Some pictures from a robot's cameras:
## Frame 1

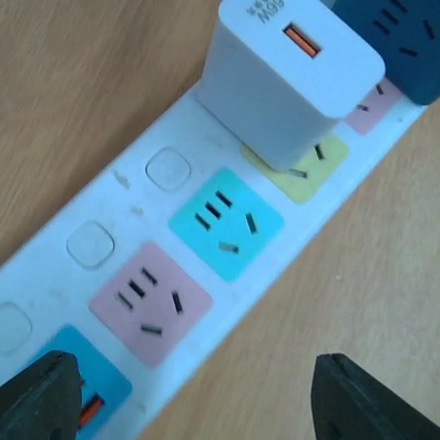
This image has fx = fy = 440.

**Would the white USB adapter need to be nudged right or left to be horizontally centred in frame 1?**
left

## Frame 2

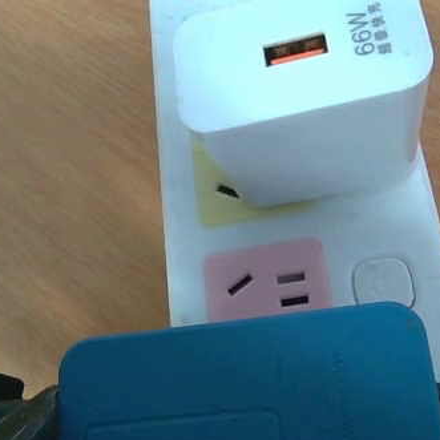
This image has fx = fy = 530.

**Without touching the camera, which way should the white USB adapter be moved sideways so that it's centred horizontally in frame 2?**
left

